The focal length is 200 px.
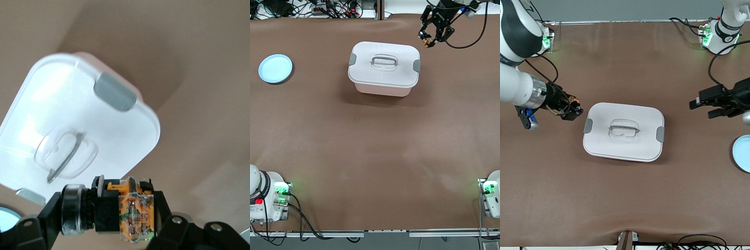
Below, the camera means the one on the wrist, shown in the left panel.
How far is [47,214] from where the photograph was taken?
0.121m

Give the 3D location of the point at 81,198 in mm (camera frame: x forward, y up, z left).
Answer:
(138, -50, 30)

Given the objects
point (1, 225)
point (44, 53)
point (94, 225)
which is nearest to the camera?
point (94, 225)

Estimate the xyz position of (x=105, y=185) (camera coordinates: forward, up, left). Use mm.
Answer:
(148, -44, 14)

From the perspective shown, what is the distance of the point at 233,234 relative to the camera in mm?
98

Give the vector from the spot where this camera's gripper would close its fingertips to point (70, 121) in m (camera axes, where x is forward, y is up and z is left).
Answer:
(0.166, 0.067, 0.076)

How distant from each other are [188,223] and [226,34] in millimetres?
404

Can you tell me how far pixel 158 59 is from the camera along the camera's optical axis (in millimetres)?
425

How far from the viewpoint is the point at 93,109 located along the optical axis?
315mm

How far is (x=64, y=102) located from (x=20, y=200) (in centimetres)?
56.2

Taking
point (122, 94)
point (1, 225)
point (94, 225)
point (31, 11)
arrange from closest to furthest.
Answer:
point (94, 225)
point (122, 94)
point (31, 11)
point (1, 225)

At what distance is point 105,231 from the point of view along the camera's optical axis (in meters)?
0.134

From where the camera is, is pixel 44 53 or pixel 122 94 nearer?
pixel 122 94

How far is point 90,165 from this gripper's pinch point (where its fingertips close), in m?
0.226

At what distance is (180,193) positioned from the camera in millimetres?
655

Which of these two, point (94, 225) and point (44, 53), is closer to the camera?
point (94, 225)

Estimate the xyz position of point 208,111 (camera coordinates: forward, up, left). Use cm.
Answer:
(48.9, 3.3, -20.0)

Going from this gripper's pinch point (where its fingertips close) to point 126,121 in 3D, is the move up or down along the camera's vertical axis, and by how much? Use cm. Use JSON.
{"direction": "up", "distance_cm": 6.6}

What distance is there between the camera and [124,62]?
1.412 feet

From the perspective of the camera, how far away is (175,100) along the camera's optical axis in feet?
1.562

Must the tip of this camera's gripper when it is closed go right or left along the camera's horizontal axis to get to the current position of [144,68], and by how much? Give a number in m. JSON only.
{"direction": "right", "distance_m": 0.056}

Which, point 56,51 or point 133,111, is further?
point 56,51

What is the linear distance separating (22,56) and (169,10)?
0.315 metres

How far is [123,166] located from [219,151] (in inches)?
12.34

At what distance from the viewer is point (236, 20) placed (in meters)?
0.383

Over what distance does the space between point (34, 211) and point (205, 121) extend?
0.665 m

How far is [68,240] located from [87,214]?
2.721 ft
